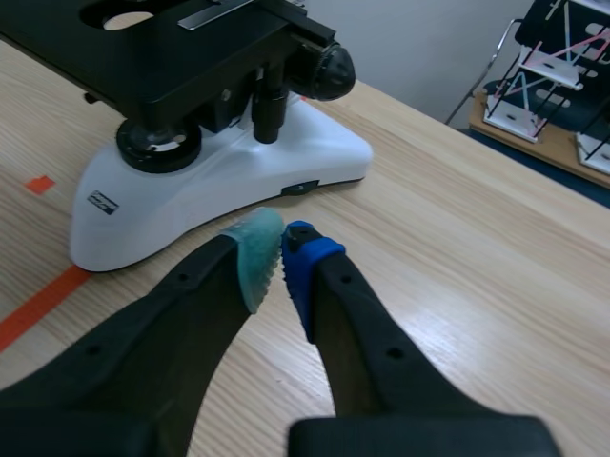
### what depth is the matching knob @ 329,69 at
29.3 centimetres from the camera.

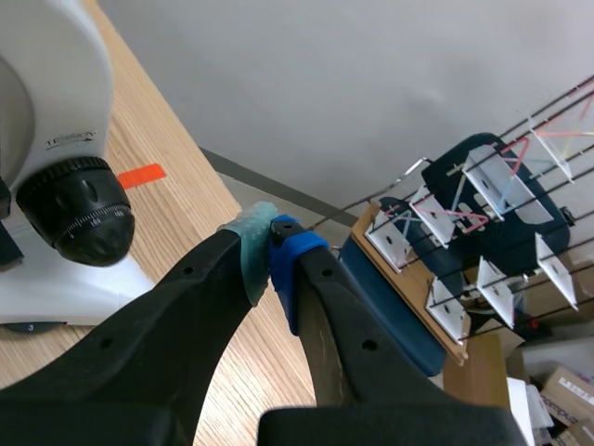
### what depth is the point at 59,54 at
15.0 centimetres from the camera.

